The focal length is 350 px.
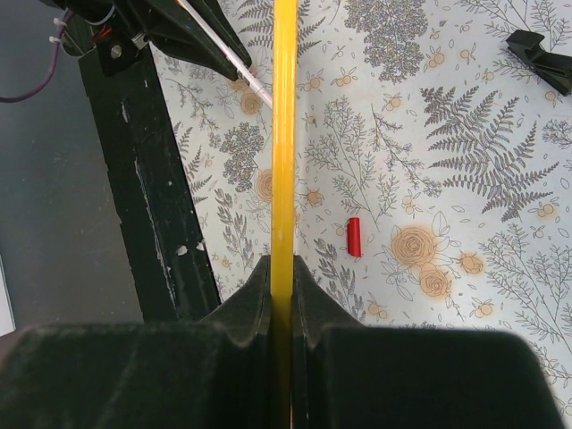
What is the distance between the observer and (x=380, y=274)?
0.37 metres

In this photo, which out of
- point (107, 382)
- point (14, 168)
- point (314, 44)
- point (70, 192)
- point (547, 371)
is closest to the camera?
point (107, 382)

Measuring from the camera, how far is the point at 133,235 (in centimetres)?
48.2

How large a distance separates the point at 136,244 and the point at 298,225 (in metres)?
0.23

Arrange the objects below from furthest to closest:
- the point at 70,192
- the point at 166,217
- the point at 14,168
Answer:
the point at 14,168
the point at 70,192
the point at 166,217

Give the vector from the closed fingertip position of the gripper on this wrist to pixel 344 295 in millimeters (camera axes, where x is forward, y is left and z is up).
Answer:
(233, -65, -64)

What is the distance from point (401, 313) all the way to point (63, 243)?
0.49m

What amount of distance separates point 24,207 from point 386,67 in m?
0.58

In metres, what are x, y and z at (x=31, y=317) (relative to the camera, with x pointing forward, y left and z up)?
(0.547, 0.401, -0.156)

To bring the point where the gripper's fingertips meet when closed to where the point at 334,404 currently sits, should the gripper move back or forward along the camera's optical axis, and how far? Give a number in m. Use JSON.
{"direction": "back", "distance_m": 0.116}

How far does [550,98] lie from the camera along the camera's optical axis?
324 mm

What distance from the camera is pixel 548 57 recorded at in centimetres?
30.6

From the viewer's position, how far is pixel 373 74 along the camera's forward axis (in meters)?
0.38

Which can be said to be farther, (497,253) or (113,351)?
(497,253)

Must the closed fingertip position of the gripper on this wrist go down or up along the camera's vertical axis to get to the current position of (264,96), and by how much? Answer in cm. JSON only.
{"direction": "up", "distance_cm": 12.0}

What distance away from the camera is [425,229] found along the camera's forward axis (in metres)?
0.36

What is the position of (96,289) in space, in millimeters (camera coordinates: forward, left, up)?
(502, 273, -102)

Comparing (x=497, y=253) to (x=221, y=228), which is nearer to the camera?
(x=497, y=253)

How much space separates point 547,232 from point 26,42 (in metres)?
0.78

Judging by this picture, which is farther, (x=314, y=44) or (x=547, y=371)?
(x=314, y=44)

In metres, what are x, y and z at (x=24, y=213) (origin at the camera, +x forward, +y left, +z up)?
(0.561, 0.423, 0.009)

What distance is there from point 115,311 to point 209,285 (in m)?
0.16

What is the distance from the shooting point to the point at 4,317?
21.93 inches

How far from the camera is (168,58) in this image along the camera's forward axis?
0.47 meters

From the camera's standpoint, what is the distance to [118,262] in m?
0.49

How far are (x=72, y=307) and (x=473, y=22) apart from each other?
626mm

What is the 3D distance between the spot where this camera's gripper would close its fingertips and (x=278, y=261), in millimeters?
51
